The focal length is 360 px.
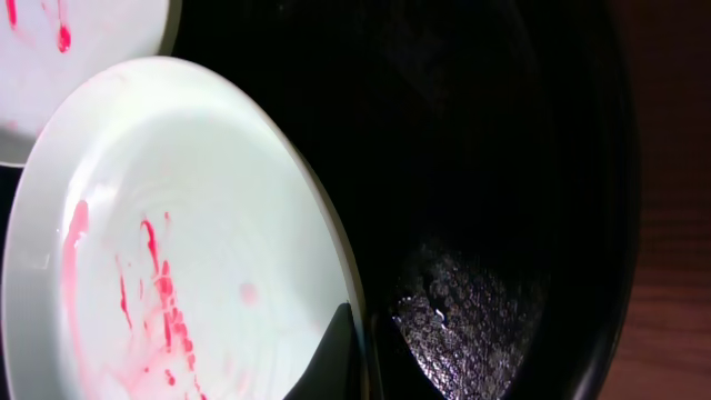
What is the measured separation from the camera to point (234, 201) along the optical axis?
124mm

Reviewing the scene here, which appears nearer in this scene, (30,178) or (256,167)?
(256,167)

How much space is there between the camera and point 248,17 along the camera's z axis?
15.6 centimetres

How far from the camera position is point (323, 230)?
10.7 centimetres

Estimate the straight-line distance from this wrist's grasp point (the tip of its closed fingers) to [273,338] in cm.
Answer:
3.8

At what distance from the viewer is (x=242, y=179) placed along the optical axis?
0.121 m

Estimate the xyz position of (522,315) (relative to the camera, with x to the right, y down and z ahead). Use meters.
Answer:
(0.062, 0.042, 0.130)

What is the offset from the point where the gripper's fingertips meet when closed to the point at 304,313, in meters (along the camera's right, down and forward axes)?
(-0.015, 0.001, 0.019)

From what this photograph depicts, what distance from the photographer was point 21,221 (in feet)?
0.513

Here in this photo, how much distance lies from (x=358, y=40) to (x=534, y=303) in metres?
0.119

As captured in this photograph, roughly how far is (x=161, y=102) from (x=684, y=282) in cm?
19.0

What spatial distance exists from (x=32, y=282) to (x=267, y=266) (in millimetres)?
125

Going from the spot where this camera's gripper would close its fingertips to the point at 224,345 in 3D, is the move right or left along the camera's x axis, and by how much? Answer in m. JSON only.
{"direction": "left", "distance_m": 0.046}

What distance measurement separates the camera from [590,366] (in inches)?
4.86

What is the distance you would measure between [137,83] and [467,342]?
155 mm

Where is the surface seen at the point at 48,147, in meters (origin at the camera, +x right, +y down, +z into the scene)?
(-0.128, -0.022, 0.150)

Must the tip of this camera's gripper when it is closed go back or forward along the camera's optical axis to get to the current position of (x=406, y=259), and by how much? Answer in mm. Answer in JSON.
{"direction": "forward", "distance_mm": 47}

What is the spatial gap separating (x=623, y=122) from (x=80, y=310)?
23.2 centimetres

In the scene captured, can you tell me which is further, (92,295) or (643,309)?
(92,295)

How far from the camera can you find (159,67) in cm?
12.0

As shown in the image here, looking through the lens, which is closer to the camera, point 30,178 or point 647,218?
point 647,218

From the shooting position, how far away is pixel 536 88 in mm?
124

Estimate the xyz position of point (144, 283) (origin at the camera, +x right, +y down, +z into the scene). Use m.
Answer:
(-0.085, 0.035, 0.148)

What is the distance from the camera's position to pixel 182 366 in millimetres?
137
